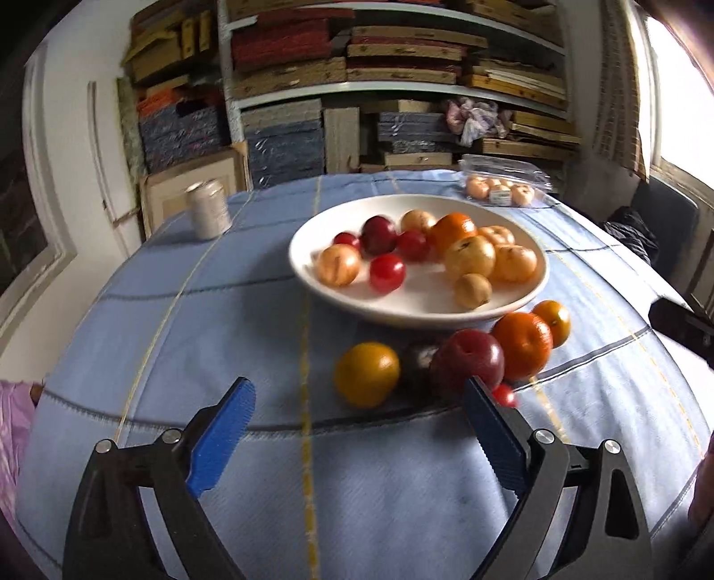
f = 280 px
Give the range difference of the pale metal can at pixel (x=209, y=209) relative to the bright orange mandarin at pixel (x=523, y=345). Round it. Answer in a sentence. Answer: In this image, the pale metal can at pixel (x=209, y=209) is behind the bright orange mandarin at pixel (x=523, y=345) by roughly 8 inches.
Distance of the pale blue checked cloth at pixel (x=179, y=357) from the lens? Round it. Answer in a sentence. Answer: The camera sees the pale blue checked cloth at pixel (x=179, y=357) at a depth of 8 inches.
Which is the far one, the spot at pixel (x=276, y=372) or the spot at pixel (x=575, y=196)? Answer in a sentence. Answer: Given the spot at pixel (x=276, y=372) and the spot at pixel (x=575, y=196), the farther one from the lens is the spot at pixel (x=575, y=196).
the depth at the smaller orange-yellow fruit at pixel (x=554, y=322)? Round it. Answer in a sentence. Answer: The z-distance from the camera to the smaller orange-yellow fruit at pixel (x=554, y=322) is 6 inches.
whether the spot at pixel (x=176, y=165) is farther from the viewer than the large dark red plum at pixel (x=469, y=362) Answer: Yep.
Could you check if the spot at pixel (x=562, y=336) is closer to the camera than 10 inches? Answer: Yep.
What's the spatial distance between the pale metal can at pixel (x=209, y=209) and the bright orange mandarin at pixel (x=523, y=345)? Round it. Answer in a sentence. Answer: A string stretched from the pale metal can at pixel (x=209, y=209) to the bright orange mandarin at pixel (x=523, y=345) would measure 17 inches.
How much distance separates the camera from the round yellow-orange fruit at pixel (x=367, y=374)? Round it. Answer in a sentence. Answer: From the lens, the round yellow-orange fruit at pixel (x=367, y=374) is about 6 inches away.
